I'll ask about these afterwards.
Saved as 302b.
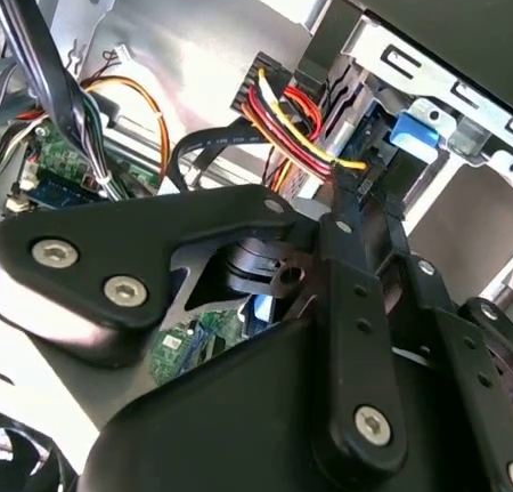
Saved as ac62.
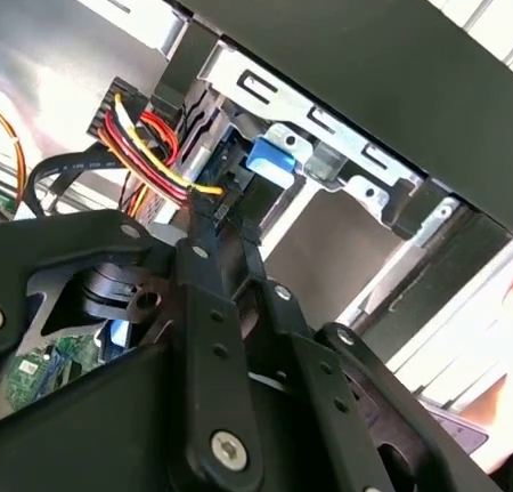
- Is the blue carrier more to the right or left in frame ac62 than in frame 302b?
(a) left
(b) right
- a
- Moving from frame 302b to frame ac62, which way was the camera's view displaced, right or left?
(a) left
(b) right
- b
